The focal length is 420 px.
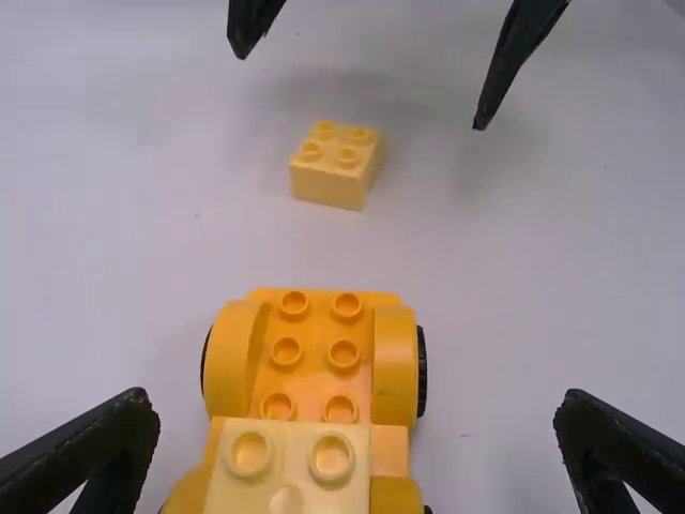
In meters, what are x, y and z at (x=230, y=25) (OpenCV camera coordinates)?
(-0.045, -0.087, 0.153)

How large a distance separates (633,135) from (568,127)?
34 millimetres

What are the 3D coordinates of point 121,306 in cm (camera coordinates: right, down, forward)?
(-8.3, 1.7, 15.0)

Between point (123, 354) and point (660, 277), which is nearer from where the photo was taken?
point (123, 354)

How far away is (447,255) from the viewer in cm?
16.7

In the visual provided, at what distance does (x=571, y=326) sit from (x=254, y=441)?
117 mm

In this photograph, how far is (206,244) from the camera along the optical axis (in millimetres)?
169

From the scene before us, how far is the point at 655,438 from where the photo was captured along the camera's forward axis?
0.225 ft

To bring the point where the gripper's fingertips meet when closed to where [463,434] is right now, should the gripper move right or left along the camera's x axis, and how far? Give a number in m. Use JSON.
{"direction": "right", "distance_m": 0.033}

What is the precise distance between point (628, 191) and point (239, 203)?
17.9 cm

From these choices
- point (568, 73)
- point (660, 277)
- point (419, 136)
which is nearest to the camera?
point (660, 277)

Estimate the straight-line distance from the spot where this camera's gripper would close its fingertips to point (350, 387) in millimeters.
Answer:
14

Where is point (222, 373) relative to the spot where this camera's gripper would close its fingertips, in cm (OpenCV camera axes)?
(-3.3, -0.7, 0.9)

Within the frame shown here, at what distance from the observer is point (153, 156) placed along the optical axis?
206 mm

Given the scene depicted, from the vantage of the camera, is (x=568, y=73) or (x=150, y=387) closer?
(x=150, y=387)

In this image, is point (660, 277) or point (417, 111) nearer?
point (660, 277)

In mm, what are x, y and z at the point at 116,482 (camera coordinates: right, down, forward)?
(-47, 44, 82)

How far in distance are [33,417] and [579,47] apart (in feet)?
1.186

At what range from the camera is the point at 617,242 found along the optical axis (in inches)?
6.78

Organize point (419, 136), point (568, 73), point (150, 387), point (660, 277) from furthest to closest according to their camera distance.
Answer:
point (568, 73)
point (419, 136)
point (660, 277)
point (150, 387)

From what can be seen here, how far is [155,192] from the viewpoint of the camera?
19.0cm

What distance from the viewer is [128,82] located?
9.95 inches

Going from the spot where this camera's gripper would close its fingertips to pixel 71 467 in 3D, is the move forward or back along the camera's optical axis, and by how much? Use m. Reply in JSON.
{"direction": "back", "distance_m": 0.027}

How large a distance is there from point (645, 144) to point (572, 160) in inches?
1.82

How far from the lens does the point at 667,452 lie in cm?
6.4

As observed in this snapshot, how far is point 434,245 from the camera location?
171 millimetres

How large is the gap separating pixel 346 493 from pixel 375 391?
28 millimetres
